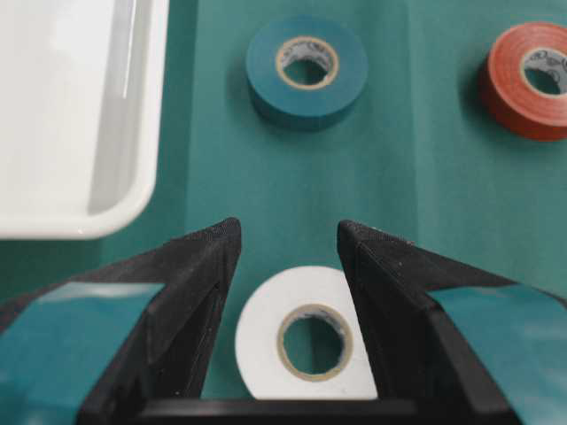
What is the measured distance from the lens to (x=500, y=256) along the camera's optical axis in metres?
0.312

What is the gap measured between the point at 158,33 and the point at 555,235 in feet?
0.817

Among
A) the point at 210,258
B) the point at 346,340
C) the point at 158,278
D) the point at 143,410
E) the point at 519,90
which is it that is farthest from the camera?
the point at 519,90

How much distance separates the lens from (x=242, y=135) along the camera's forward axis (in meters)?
0.334

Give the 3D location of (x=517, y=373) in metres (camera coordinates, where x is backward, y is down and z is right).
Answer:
(-0.073, 0.021, 0.032)

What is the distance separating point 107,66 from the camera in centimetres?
34.5

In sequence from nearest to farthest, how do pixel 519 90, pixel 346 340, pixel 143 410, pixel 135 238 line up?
pixel 143 410 < pixel 346 340 < pixel 135 238 < pixel 519 90

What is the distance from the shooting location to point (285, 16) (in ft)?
1.209

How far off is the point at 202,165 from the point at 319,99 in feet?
0.254

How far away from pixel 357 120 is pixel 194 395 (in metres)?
0.244

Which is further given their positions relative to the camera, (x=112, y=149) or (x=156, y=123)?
(x=112, y=149)

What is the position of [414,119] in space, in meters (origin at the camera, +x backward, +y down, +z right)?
(-0.343, -0.054, 0.085)

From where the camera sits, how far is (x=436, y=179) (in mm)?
328

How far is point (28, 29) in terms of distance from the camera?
353mm

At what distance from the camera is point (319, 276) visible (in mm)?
285

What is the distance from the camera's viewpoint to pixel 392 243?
130mm

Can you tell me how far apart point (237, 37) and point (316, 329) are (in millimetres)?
191

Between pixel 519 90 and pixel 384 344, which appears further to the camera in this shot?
pixel 519 90

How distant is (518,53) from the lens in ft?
1.123

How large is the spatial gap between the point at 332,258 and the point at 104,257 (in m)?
0.123

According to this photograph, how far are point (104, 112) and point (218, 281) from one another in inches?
8.71

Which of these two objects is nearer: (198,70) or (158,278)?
(158,278)

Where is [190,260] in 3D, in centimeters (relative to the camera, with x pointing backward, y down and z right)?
(-12.1, 1.1, -1.8)
